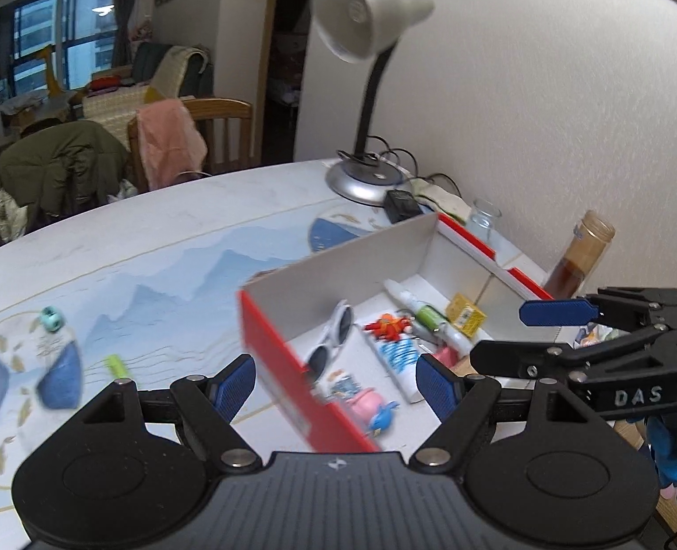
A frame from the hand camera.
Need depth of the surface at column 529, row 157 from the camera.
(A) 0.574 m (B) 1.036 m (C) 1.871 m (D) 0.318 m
A
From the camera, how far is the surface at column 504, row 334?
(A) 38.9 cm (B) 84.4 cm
A
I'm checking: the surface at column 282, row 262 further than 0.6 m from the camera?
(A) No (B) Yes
A
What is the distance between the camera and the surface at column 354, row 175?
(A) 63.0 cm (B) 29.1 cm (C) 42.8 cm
A
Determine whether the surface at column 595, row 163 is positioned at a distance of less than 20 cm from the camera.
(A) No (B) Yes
A
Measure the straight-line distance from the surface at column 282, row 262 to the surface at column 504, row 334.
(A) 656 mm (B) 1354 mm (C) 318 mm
C
